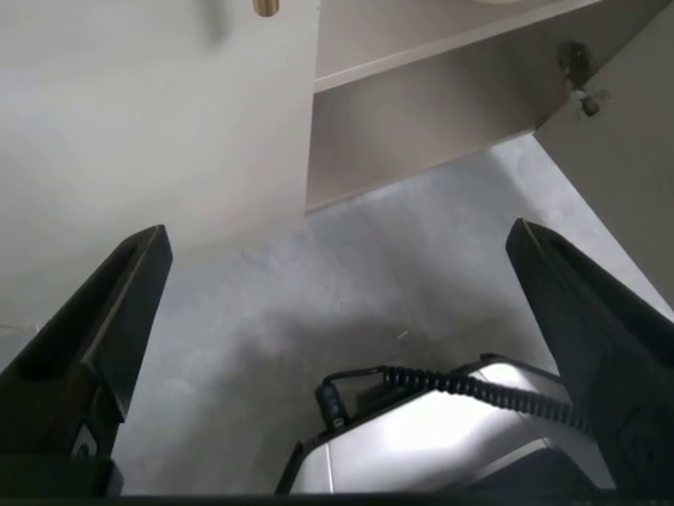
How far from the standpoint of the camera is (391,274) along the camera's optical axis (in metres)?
0.738

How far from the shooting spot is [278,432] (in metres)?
0.681

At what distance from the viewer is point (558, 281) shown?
105mm

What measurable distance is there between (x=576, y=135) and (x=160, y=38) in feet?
1.858

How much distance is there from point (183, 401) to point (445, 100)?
22.90 inches

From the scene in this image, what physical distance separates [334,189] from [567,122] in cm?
31.3

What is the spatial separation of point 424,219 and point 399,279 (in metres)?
0.107

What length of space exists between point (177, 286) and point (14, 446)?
0.670 meters

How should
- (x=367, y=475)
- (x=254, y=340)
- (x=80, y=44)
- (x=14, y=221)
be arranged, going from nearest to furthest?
1. (x=80, y=44)
2. (x=14, y=221)
3. (x=367, y=475)
4. (x=254, y=340)

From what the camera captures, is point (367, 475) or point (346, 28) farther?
point (367, 475)

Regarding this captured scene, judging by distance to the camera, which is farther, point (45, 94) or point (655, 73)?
point (655, 73)

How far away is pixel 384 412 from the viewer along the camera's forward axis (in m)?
0.477

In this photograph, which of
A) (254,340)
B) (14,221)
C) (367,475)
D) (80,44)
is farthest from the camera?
(254,340)

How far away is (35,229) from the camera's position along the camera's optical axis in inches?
13.12

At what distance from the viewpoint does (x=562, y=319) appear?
104 mm

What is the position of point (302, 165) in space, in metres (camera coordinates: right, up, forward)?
(-0.034, 0.085, 0.449)

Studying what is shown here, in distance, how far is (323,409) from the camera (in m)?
0.510

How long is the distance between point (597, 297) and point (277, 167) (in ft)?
1.169

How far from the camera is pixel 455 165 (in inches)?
31.08

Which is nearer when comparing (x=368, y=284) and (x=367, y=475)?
(x=367, y=475)

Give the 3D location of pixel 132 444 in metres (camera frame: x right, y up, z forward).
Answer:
(-0.299, -0.281, 0.650)

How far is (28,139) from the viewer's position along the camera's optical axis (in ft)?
0.758

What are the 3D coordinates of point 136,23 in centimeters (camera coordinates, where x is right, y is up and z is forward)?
(-8.6, 9.9, 19.3)
